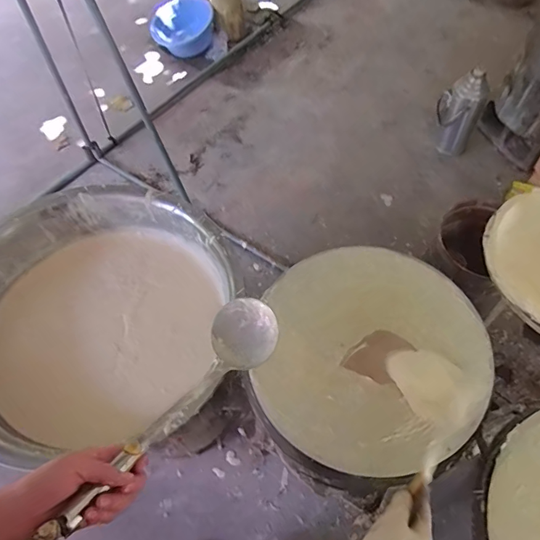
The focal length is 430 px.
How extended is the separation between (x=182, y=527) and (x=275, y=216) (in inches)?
47.43

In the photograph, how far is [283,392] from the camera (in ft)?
2.168

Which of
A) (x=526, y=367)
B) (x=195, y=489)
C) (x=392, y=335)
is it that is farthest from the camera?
(x=195, y=489)

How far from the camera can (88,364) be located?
0.884 m

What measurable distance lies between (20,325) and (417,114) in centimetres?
203.1

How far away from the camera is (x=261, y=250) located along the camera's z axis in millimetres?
1814

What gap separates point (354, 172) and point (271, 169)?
0.380 m

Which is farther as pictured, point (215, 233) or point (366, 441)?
point (215, 233)

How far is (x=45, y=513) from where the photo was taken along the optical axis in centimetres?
39.8

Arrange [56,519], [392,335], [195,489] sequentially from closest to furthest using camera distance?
[56,519] → [392,335] → [195,489]

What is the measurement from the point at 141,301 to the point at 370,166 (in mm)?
1423

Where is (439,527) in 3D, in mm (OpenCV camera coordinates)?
(322, 490, 765)

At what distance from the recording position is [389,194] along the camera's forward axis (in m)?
1.957

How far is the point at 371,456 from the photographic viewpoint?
59.5cm

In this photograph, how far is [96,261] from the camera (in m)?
0.981

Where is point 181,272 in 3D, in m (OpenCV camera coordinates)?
(-0.190, 0.008, 0.971)

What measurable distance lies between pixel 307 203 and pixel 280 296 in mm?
1185

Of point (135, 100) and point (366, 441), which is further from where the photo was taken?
point (135, 100)

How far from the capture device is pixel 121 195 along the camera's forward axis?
0.975 metres

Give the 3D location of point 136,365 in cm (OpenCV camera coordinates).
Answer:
(-26.4, 19.2, 88.0)

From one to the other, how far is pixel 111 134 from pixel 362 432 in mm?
1978

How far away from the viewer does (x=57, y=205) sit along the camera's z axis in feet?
3.196

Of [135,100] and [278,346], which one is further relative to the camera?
[135,100]
